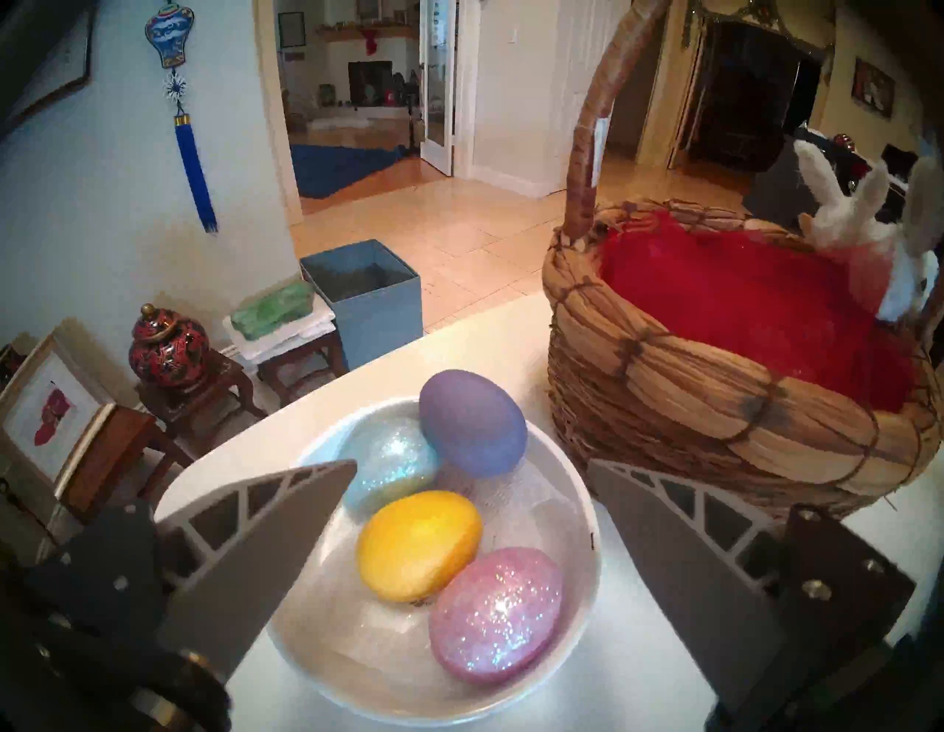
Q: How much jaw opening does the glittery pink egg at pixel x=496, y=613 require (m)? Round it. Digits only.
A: 0.05
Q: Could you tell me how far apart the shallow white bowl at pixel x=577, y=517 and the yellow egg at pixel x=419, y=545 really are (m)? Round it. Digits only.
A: 0.07
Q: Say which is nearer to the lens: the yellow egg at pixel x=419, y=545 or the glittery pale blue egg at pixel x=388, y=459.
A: yellow egg
